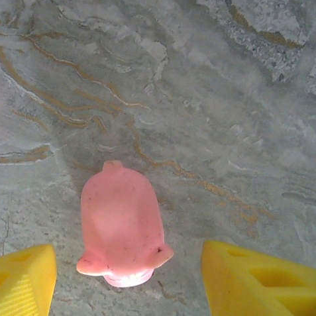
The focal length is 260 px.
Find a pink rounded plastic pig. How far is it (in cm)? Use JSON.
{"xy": [122, 220], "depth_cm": 8.9}
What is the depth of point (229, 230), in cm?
11.4
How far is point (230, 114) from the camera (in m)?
0.114
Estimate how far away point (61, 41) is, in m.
0.115
